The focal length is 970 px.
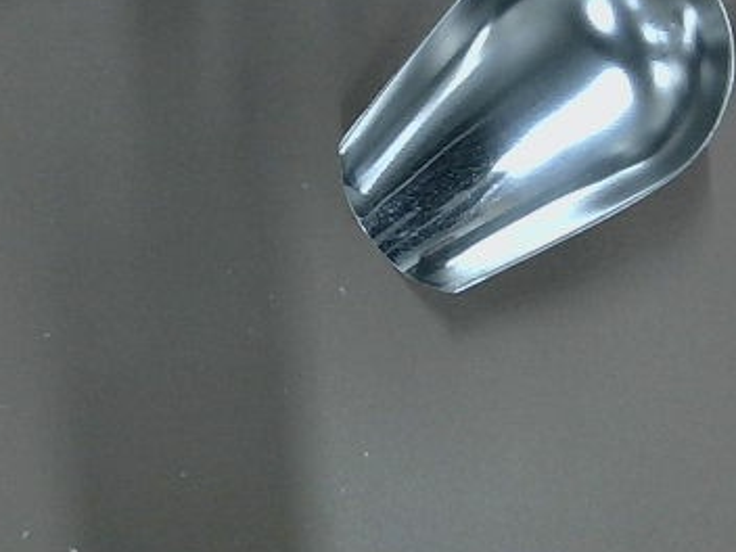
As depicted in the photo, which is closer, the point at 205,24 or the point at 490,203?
the point at 490,203

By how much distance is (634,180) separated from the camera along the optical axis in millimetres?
337

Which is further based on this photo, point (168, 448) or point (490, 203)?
point (168, 448)

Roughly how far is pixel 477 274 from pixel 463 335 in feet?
0.102

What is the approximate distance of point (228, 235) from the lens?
0.375 metres

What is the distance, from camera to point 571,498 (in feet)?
1.210

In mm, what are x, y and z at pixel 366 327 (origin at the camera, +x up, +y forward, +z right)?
(-20, 373, 0)

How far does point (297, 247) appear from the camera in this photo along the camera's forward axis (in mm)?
374

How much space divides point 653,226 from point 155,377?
200 mm

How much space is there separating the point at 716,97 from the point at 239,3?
182 millimetres

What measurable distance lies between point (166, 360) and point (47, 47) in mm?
131

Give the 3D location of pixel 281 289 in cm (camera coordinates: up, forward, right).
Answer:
(-0.5, 37.5, -3.3)

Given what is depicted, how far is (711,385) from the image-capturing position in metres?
0.365

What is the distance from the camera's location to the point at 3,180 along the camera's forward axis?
14.99 inches

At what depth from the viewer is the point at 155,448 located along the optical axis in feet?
1.241

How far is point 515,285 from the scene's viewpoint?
369 millimetres

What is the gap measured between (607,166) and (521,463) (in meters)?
0.117

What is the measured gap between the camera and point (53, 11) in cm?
37.9

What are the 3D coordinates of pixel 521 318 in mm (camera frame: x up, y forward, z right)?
(-16, 369, 59)

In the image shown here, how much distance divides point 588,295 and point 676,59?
9.3cm
